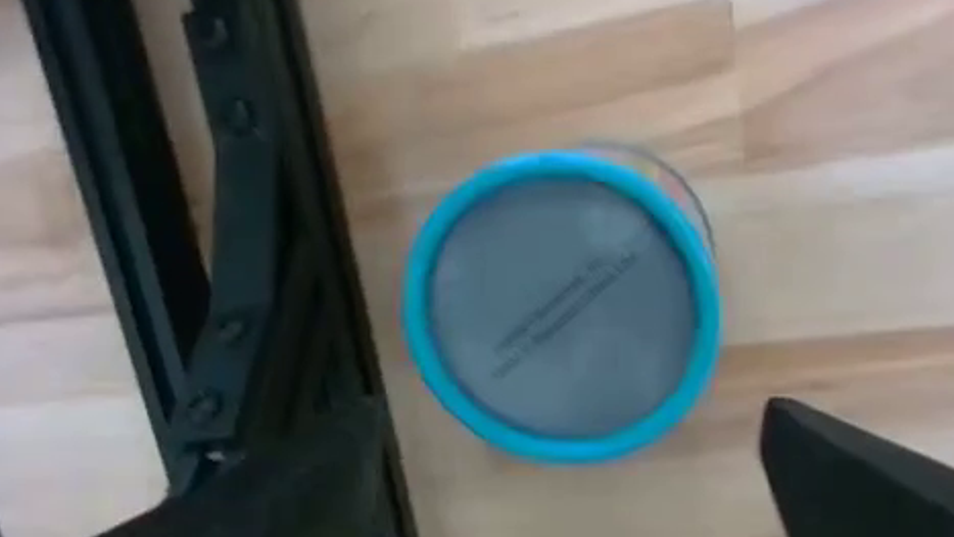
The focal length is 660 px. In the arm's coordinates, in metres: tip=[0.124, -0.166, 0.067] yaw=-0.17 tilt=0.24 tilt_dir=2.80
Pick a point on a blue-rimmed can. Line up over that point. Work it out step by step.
Blue-rimmed can: at (562, 315)
Where the gripper would land: (594, 364)
Error right in the picture ≈ -0.007 m
Error up in the picture ≈ 0.010 m
Picture right, in the arm's axes = (cos(yaw), sin(yaw)) = (cos(-0.17), sin(-0.17)) = (0.986, -0.169)
Picture up, in the arm's axes = (-sin(yaw), cos(yaw)) = (0.169, 0.986)
Move = error right * picture right + error up * picture up = -0.007 * (0.986, -0.169) + 0.010 * (0.169, 0.986) = (-0.005, 0.011) m
New position = tip + move = (0.124, -0.166) + (-0.005, 0.011) = (0.119, -0.155) m
Length of the move = sqrt((-0.005)^2 + 0.011^2) = 0.012 m
Already lined up (within 0.02 m)? 0.012 < 0.02, so yes
